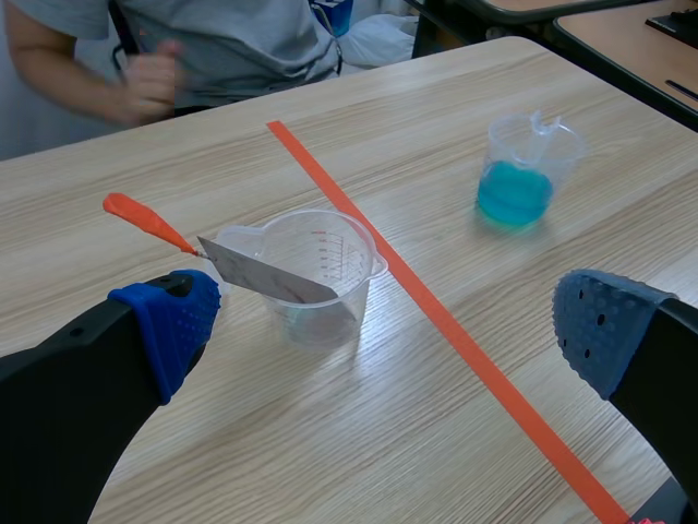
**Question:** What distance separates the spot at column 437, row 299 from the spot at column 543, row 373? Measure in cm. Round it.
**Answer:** 11 cm

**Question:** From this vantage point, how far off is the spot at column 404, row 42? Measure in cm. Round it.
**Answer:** 211 cm

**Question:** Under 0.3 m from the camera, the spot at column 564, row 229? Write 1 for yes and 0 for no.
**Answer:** 0

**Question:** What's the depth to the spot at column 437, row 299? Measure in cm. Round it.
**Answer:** 40 cm

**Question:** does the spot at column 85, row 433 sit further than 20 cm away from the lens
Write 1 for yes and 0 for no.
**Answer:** 0

